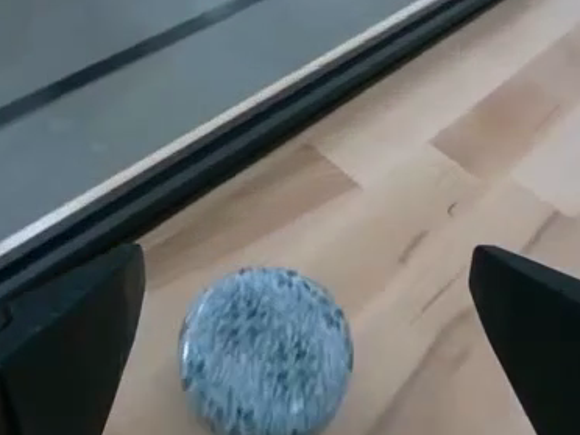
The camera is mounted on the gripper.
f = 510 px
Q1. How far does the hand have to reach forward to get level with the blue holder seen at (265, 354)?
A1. Something like 4.2 centimeters.

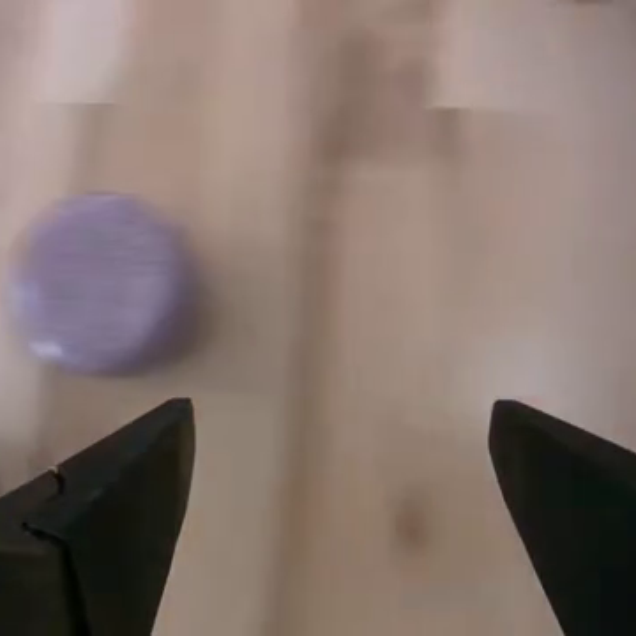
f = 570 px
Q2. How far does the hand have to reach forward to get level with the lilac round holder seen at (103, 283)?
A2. Something like 7.9 centimeters.

